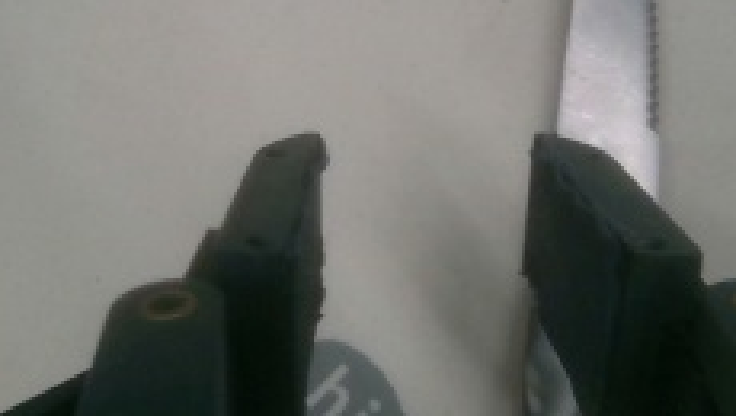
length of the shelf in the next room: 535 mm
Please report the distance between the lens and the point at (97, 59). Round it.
~6 in
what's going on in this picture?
two dark gripper fingers are held open over a pale surface, with a shiny metal knife partly behind the right one and a grey rounded label at the bottom.
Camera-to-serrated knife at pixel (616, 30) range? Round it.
~6 in
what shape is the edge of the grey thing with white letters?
the part you can see has a rounded, curved edge.
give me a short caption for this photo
open gripper near a metal knife
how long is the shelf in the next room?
the shelf in the next room is 535 mm long.
